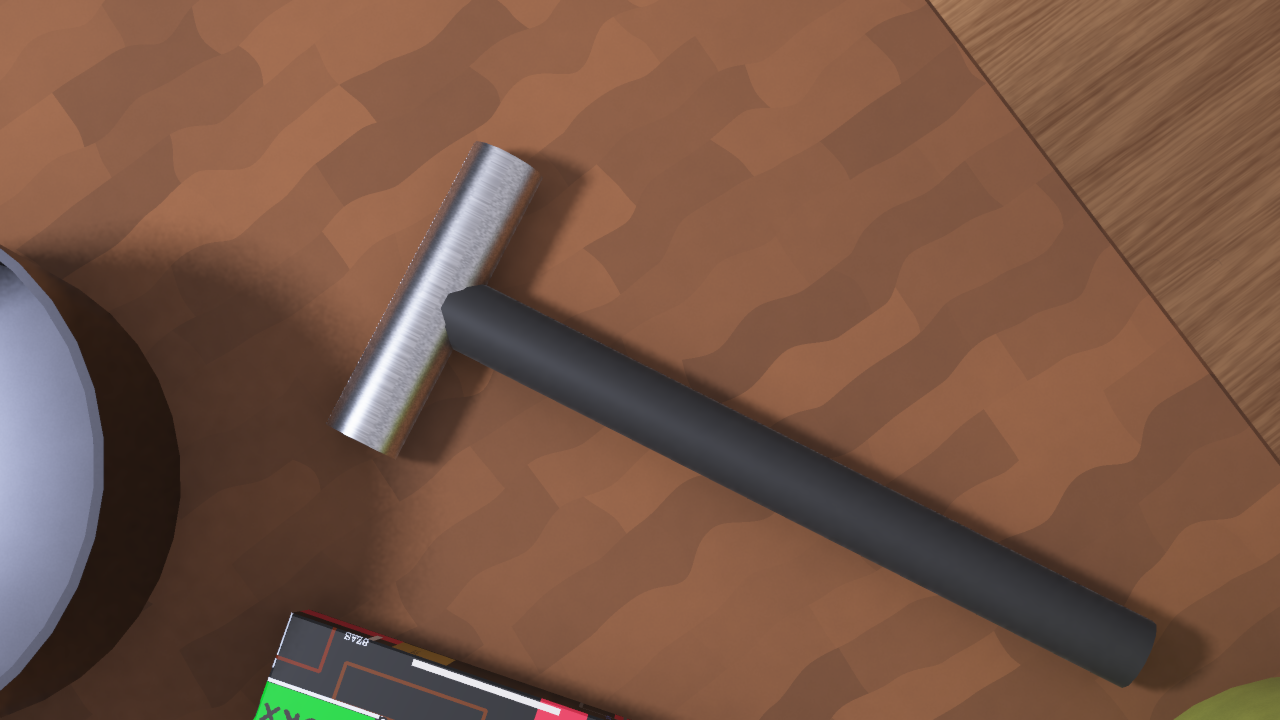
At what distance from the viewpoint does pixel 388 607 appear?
23.30 inches

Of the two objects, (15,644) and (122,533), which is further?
(15,644)

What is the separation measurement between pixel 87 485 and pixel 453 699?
15.1 cm

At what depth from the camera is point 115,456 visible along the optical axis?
51.5cm

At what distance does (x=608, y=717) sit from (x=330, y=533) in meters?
0.116

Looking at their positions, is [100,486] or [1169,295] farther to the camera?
[1169,295]

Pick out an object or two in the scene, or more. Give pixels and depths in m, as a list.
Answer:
- hammer (691, 429): 0.574 m

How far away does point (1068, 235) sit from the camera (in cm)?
60.7

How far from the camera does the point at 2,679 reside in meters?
0.495

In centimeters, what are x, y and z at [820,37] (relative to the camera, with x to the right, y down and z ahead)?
(6.5, -11.6, 61.5)

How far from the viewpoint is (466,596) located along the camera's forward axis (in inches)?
23.32

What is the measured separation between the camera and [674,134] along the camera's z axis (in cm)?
61.1

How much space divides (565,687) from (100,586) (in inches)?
6.31

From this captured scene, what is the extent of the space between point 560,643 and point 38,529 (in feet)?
0.605

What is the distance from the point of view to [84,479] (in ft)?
1.943

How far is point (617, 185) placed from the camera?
1.997 ft

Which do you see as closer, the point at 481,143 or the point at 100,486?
the point at 100,486

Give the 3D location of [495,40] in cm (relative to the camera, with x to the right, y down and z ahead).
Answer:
(-5.2, -11.5, 61.4)
